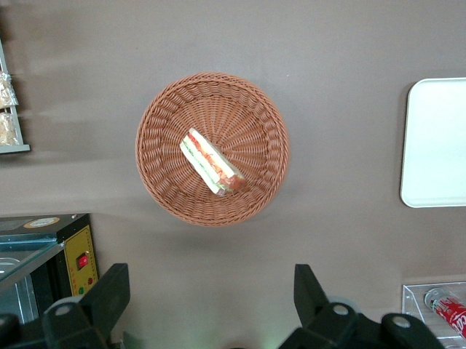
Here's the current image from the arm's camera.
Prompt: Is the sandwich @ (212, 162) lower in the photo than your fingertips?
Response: no

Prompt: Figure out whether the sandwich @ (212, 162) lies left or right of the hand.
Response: left

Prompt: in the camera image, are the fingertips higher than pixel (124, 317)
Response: yes

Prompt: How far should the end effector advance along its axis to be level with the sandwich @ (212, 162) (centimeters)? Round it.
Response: 34 cm

